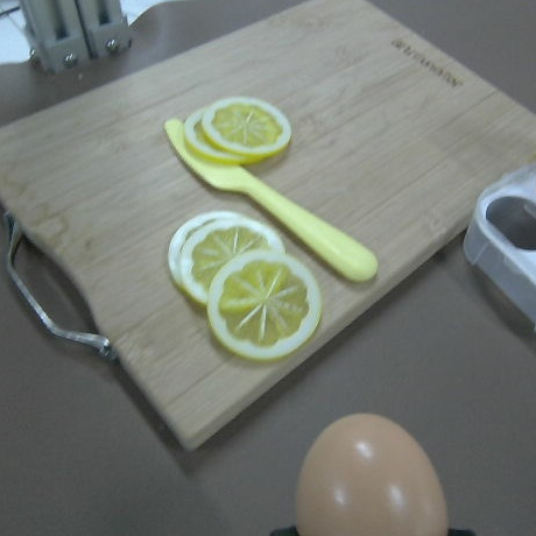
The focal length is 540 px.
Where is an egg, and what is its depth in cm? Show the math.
Position in the image: (369, 485)
Edge pixels: (298, 478), (437, 478)
Span in the image = 437 − 298 = 139 px
Actual span ≈ 4.0 cm
Depth = focal length × actual span / span in the image = 540 × 4.0 / 139 = 15.5 cm
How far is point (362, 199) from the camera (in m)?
0.346
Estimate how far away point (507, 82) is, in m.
0.459
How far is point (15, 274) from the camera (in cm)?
29.8
